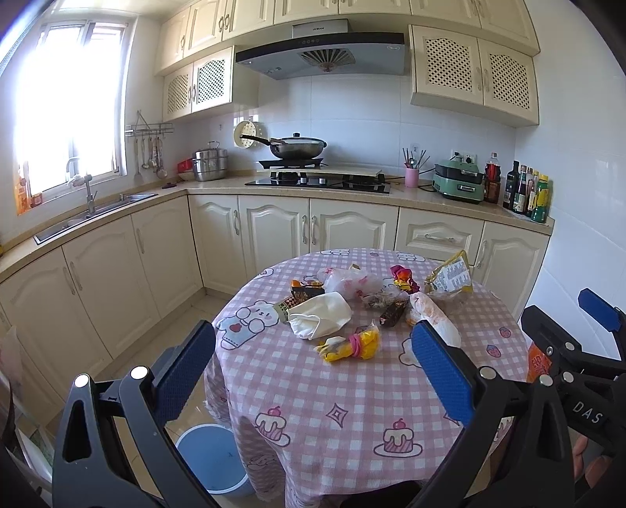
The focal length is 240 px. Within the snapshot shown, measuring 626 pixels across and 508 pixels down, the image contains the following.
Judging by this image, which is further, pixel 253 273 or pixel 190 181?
pixel 190 181

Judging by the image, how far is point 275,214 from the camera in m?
1.197

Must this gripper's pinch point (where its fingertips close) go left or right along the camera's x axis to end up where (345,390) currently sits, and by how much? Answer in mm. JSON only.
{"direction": "right", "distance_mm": 41}

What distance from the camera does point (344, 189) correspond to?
3.654 feet

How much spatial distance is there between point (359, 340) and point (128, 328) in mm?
1315

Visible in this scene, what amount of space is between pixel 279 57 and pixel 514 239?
151.9 cm

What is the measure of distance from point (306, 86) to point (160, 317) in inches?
70.94

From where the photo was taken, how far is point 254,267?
1.385 metres

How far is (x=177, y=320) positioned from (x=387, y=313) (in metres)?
1.456

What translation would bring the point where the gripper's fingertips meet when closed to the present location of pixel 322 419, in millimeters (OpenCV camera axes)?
(11, 155, 100)

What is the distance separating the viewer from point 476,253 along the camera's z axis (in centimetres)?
92.9

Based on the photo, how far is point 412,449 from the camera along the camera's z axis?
0.595ft

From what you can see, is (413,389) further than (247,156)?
No

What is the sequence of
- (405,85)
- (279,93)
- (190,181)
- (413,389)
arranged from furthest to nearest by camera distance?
1. (190,181)
2. (279,93)
3. (405,85)
4. (413,389)

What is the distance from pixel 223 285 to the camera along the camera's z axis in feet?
5.080

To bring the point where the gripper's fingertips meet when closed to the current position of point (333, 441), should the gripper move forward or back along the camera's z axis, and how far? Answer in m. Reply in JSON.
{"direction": "forward", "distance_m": 0.073}

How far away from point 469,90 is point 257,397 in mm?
1463

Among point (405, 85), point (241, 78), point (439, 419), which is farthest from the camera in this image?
point (241, 78)

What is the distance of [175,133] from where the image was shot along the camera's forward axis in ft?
5.425

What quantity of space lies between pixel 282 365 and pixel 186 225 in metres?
1.362

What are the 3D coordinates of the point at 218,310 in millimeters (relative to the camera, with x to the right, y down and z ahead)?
(-633, 377, 1498)

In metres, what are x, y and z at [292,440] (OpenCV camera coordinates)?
(-0.022, 0.202, 0.205)

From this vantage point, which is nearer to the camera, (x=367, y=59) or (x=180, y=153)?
(x=367, y=59)

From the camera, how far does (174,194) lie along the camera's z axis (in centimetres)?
124.6

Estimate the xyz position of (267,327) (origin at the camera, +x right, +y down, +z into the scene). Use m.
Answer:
(-0.074, 0.120, 0.381)

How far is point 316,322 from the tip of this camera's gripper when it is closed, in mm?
226

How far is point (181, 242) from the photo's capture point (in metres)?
1.365
